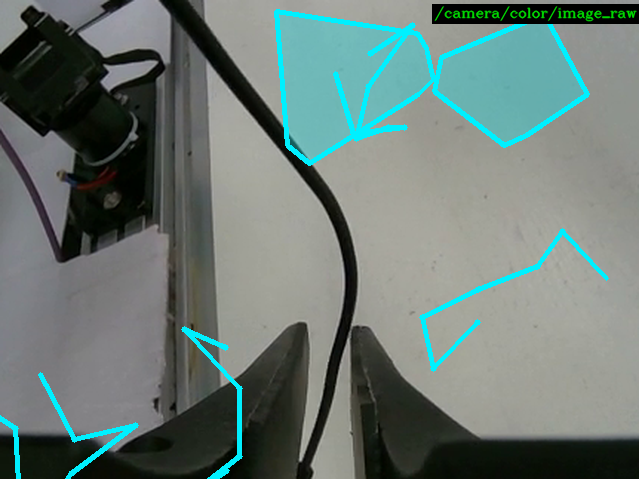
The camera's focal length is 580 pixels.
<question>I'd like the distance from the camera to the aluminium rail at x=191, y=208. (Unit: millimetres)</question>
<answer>around 503 millimeters</answer>
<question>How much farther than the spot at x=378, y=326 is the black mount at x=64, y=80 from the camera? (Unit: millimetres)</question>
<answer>around 144 millimeters</answer>
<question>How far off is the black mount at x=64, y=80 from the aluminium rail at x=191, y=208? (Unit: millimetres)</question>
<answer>around 143 millimeters</answer>
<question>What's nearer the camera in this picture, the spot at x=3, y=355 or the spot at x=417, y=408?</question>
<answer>the spot at x=417, y=408</answer>
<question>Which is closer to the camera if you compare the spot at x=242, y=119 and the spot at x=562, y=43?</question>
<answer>the spot at x=562, y=43</answer>
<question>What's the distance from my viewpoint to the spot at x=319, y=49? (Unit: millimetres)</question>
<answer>around 541 millimeters</answer>
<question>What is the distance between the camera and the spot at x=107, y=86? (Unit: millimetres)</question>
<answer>around 690 millimeters</answer>
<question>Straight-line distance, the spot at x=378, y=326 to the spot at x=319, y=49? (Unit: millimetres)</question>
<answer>around 299 millimeters</answer>
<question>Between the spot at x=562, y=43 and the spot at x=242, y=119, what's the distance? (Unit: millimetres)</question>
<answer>around 273 millimeters</answer>
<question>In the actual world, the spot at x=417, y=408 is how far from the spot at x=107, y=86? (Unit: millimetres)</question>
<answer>around 683 millimeters</answer>
